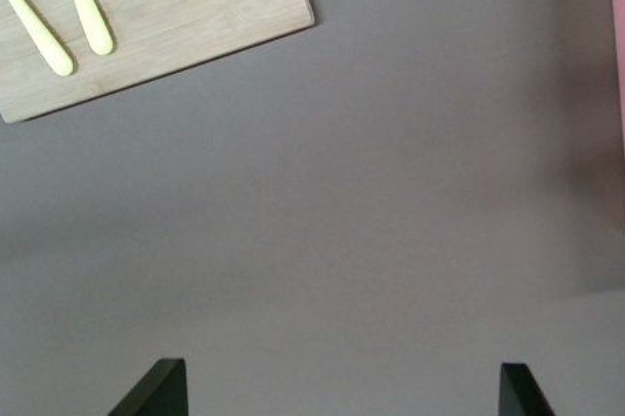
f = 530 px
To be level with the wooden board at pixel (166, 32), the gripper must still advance 35 centimeters.
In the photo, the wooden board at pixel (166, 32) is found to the left of the gripper.
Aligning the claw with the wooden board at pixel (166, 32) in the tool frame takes 19 centimeters left and 16 centimeters up.
